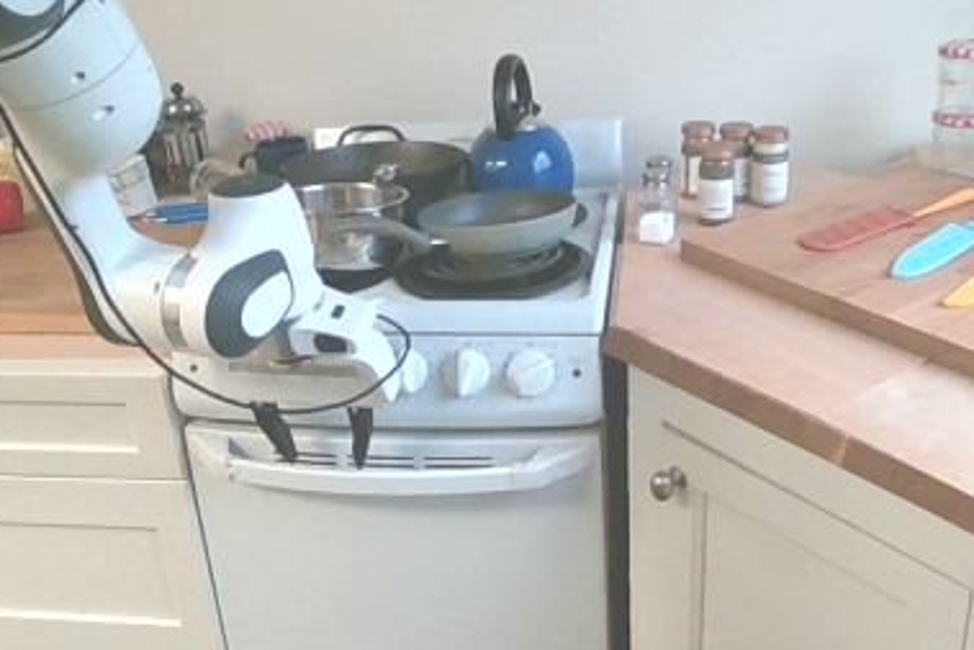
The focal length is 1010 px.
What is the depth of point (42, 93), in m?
0.670
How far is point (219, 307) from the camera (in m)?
0.845
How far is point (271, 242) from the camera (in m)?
0.903
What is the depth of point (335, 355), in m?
0.985
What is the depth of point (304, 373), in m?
1.023
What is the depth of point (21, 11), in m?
0.540
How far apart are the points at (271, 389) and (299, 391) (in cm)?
3.2
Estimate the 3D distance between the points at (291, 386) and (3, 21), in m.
0.564
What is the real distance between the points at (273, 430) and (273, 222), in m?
0.287
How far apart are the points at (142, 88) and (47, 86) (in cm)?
6.5
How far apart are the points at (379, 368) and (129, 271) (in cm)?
25.4
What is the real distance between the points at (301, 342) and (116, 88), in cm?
34.9
